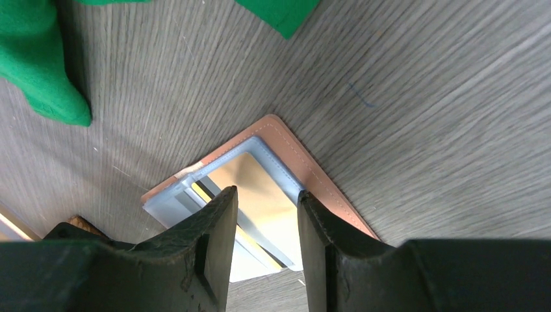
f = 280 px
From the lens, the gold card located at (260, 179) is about 14.9 cm away.
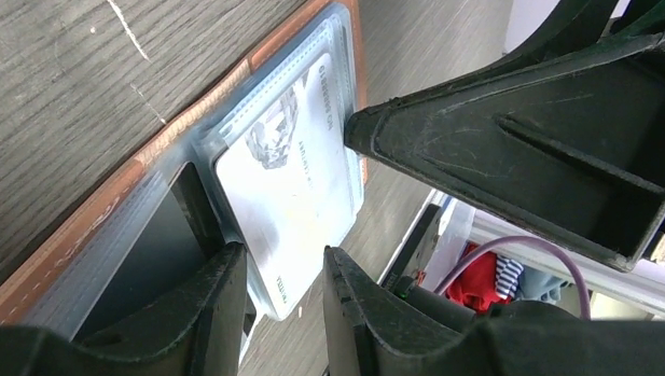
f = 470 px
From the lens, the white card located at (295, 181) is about 14.9 cm away.
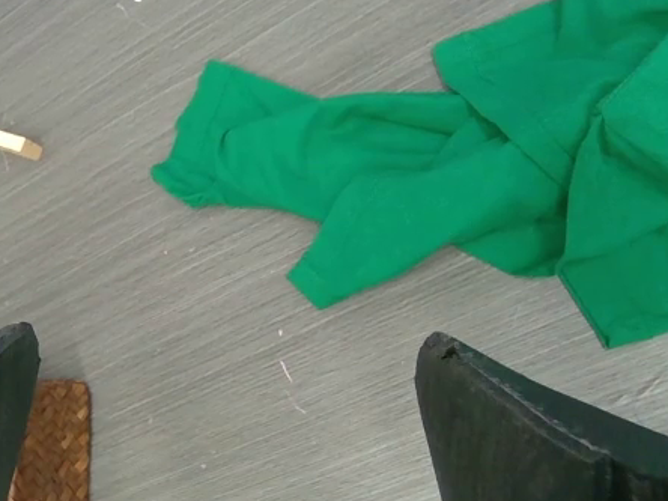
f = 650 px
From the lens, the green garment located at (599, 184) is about 34.1 cm away.
